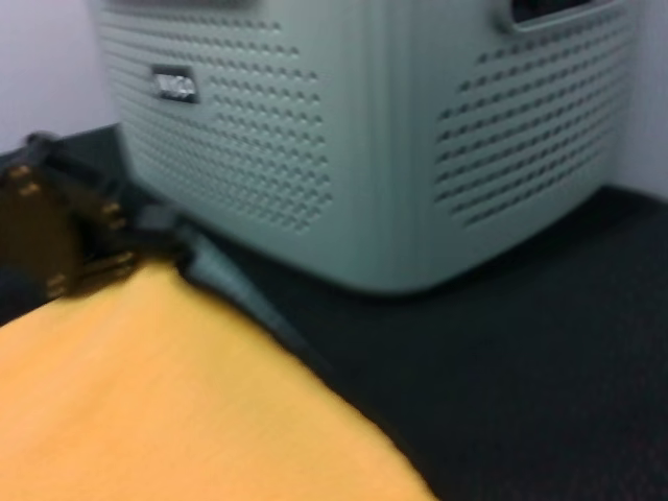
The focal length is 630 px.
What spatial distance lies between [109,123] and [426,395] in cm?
56.0

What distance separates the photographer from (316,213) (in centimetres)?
34.2

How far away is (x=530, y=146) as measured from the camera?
34.2 cm

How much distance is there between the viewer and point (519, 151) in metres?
0.338

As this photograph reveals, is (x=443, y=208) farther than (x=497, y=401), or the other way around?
(x=443, y=208)

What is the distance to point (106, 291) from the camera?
0.357 metres

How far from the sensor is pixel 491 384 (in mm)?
280

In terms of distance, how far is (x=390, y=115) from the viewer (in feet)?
0.935

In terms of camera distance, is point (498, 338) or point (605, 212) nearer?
point (498, 338)

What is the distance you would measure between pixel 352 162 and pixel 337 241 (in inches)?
2.05

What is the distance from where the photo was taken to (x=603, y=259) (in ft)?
1.204

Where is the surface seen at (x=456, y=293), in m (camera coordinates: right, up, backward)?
(0.064, -0.023, -0.348)

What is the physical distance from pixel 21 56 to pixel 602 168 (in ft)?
1.830

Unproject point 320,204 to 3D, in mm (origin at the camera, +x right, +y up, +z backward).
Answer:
(-11, 25, -332)

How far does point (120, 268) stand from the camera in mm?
357

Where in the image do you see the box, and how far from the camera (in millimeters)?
[344, 137], 299 millimeters

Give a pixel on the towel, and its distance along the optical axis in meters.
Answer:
(158,408), 0.270 meters

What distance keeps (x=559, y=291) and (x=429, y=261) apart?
72 millimetres

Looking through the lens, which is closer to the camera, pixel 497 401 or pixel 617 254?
pixel 497 401
